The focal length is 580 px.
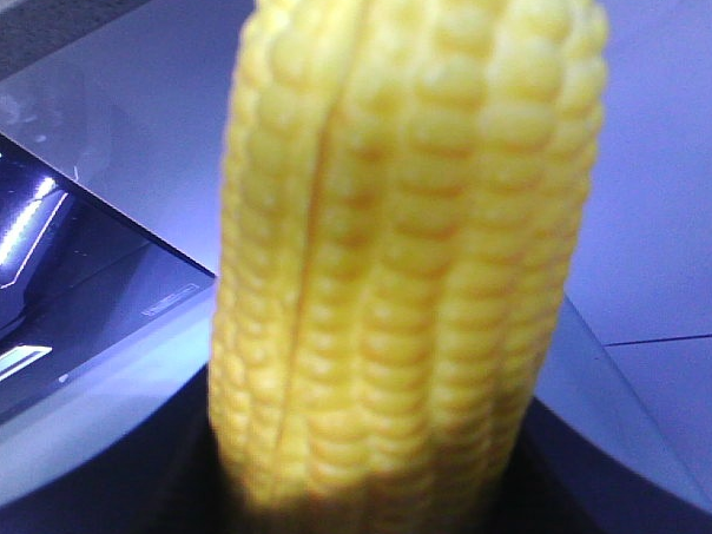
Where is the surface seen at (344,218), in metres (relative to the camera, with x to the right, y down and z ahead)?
(-0.001, -0.006, 0.068)

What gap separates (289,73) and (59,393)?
118.2 cm

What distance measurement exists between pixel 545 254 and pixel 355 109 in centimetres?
3.1

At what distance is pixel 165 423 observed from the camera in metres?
0.08

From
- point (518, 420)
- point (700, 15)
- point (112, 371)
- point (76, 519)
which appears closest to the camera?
point (76, 519)

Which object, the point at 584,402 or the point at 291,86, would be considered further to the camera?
the point at 584,402

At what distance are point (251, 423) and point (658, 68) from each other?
628 mm

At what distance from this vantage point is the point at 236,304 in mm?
78

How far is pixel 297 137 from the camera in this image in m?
0.07

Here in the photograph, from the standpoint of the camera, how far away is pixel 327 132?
65 millimetres

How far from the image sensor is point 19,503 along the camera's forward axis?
2.57 inches

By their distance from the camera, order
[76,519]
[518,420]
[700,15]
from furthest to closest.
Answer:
[700,15], [518,420], [76,519]

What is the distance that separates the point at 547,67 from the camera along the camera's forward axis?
0.06 metres

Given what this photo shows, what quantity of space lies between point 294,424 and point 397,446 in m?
0.01

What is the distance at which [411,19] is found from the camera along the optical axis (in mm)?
62

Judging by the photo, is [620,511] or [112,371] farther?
[112,371]

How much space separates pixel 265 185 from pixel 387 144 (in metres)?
0.02

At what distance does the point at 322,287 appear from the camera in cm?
7.2

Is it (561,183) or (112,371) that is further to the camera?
(112,371)

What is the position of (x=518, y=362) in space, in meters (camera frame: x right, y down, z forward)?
(0.022, 0.013, 0.079)

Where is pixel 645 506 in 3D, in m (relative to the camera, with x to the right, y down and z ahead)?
(0.033, 0.027, 0.068)

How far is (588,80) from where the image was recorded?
0.219 feet
